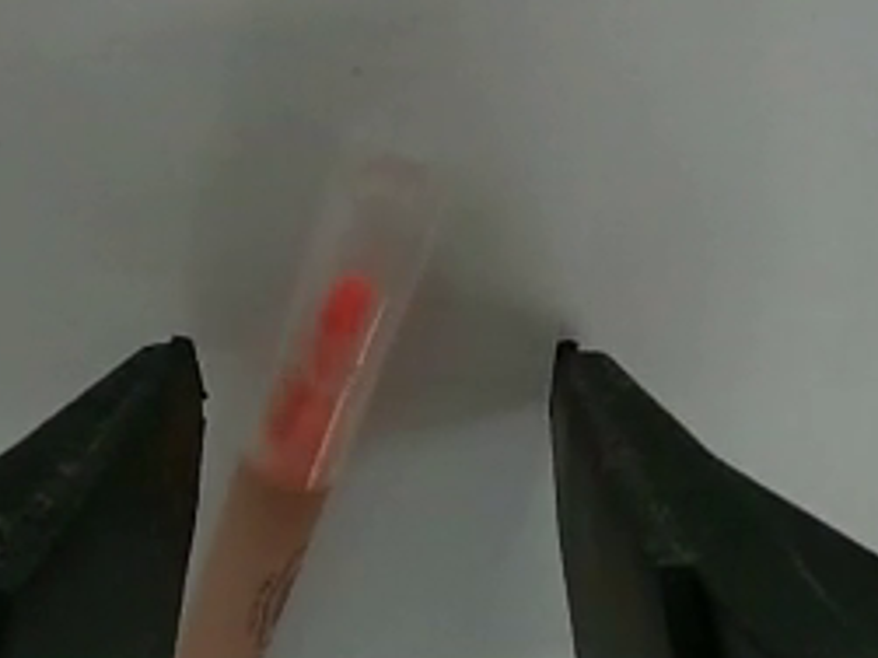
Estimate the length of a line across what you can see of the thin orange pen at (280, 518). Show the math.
Actual size ≈ 1.0 cm
Opposite edges: (228, 498), (309, 530)
Size in the image = √((309 − 228)² + (530 − 498)²) = 87 px
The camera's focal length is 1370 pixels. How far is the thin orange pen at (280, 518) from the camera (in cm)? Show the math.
Distance from the camera = focal length × actual size / size in the image = 1370 × 1.0 / 87 = 15.7 cm
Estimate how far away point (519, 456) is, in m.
0.157
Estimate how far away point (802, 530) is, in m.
0.092
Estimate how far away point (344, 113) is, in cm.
13.9
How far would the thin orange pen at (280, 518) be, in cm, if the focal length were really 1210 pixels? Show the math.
Distance from the camera = focal length × actual size / size in the image = 1210 × 1.0 / 87 = 13.9 cm
